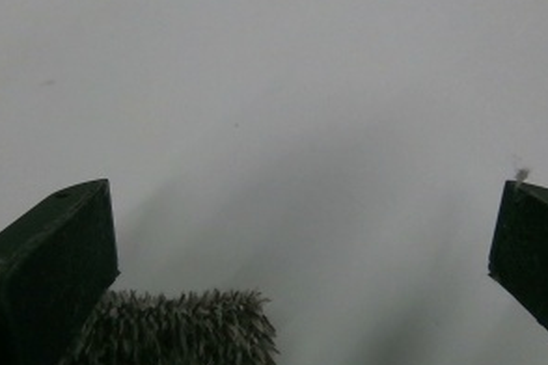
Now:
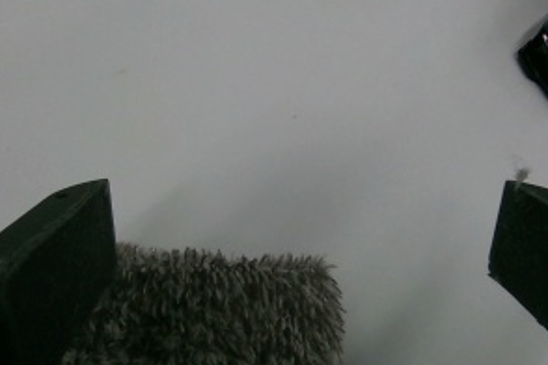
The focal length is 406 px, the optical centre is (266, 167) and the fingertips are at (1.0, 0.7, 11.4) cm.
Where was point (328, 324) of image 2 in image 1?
out of view
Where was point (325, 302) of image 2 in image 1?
[254, 344]
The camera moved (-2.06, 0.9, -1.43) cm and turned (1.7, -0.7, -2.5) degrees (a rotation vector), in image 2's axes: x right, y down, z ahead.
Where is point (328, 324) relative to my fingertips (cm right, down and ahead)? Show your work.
In image 1: out of view, so can't triangulate
Estimated depth ~ 11.8 cm
Right of the camera = (x - centre x) * depth / focal length = (328 - 266) * 11.8 / 406 = 1.8 cm
Down from the camera = (y - centre y) * depth / focal length = (324 - 167) * 11.8 / 406 = 4.6 cm
Offset = (right, down, depth) - fingertips = (1.8, 4.6, 11.8) - (1.0, 0.7, 11.4) = (0.8, 3.9, 0.4) cm
Between the fingers? no
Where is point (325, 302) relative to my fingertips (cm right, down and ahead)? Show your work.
In image 1: (254, 344)
Lens distortion: small
Without the rotation = (254, 344) rotated by (-1.7, 0.7, 2.5) degrees = (251, 358)
Parallax in x = 251 - 325 = -74 px
Pixels from centre = 251 - 266 = -15 px
Depth = (focal length * move right - pixels from centre * move ahead) / parallax = (406 * (-2.06) - (-15) * (-1.43)) / (-74) = (-836.36 - 21.45) / (-74) = -857.81 / (-74) = 11.6 cm
Right of the camera = (x - centre x) * depth / focal length = (325 - 266) * 11.6 / 406 = 1.7 cm
Down from the camera = (y - centre y) * depth / focal length = (302 - 167) * 11.6 / 406 = 3.9 cm
Offset = (right, down, depth) - fingertips = (1.7, 3.9, 11.6) - (1.0, 0.7, 11.4) = (0.7, 3.2, 0.2) cm
Between the fingers? no
